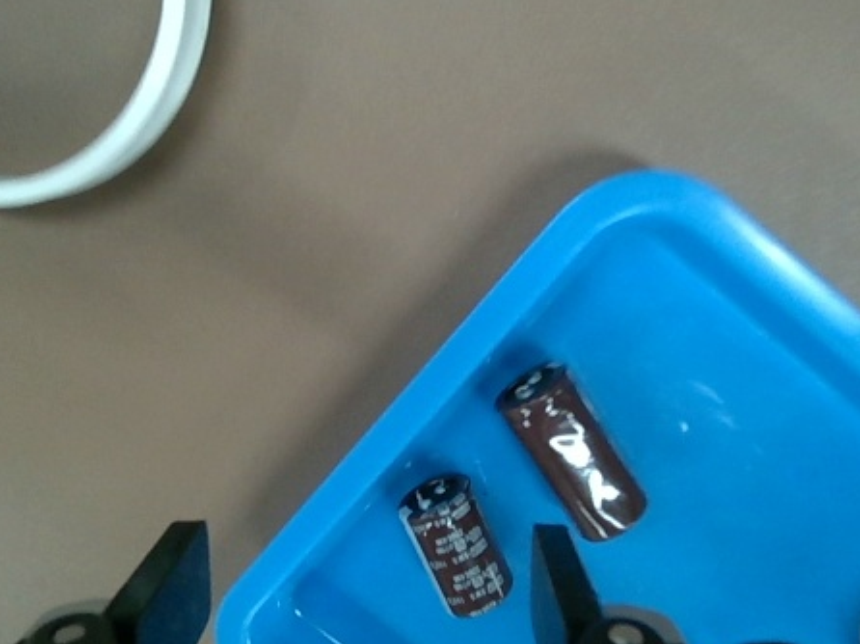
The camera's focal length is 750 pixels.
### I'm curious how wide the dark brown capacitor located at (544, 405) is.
~2.5 cm

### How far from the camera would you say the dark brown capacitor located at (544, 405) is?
~25.8 cm

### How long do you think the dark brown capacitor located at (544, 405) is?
~6.5 cm

